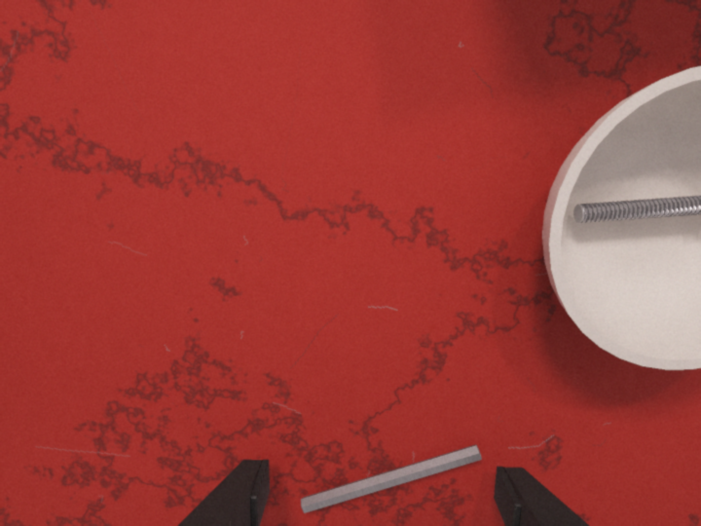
Question: In this picture, how far from the camera is the bowl at (634,257)? Give it in inches. Leave out the unit.
Answer: 5.6

Question: In this picture, how far from the camera is point (277,445)? Give it in inches. Leave out the unit.
Answer: 6.5

Question: Length of the straight line joining the bowl at (634,257) and point (513,448)? Give it in inches. Leave out the unit.
Answer: 3.2

Question: If I drew a straight line from point (277,445) to the bolt at (638,208), how long would it be? Give it in inches. Leave out the unit.
Answer: 5.6

Question: please estimate depth for the bolt at (638,208)
Give it in inches. Leave out the unit.
Answer: 5.1

Question: How much distance lies between point (26,144) and point (413,279), point to point? Give it in inches. Leave out the unit.
Answer: 5.1

Question: So how far away from us is point (529,242) in this picture? Give it in inches. Leave out the unit.
Answer: 5.7

